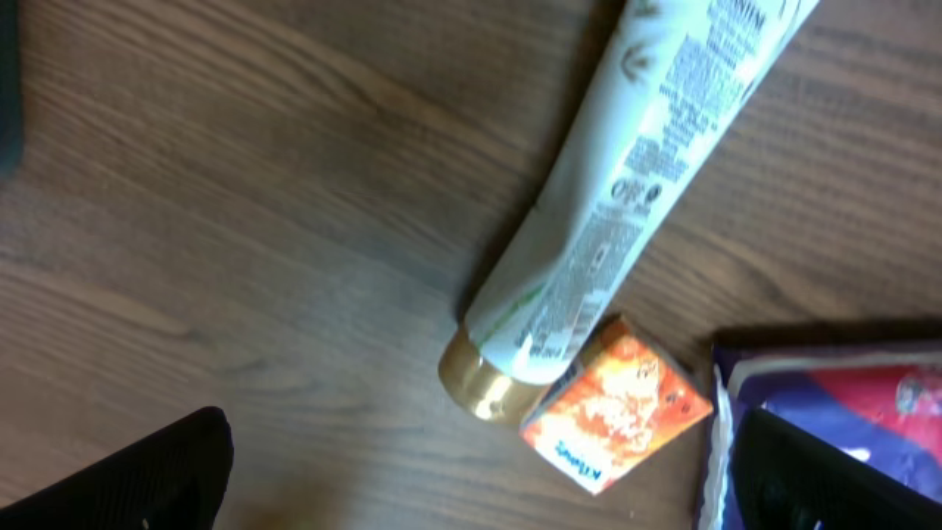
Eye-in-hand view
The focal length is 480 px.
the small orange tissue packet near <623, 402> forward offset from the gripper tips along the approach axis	93 millimeters
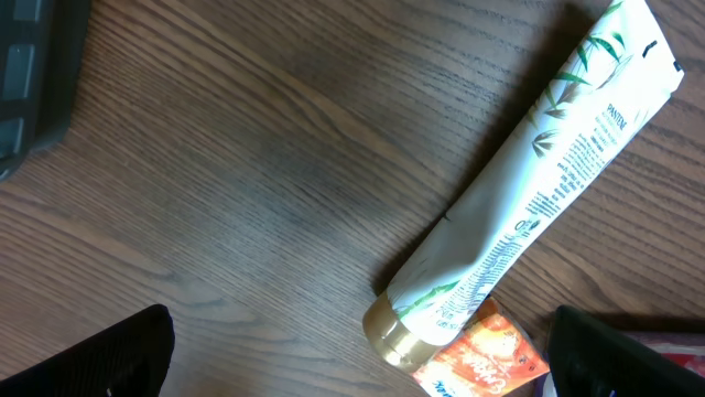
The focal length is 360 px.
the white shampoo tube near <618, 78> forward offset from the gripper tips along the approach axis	91 millimeters
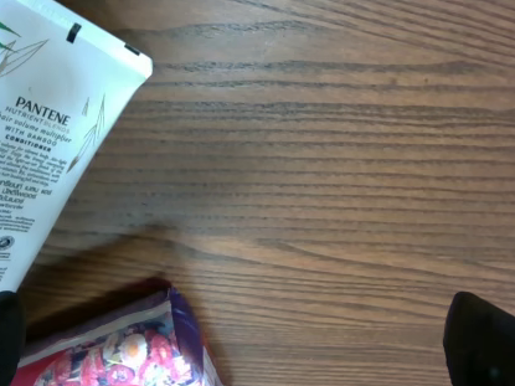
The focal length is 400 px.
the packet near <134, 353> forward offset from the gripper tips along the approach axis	56 millimeters
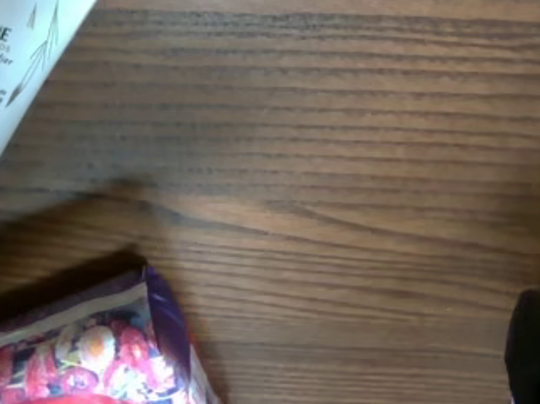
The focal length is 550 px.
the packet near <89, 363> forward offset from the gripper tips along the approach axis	56 millimeters
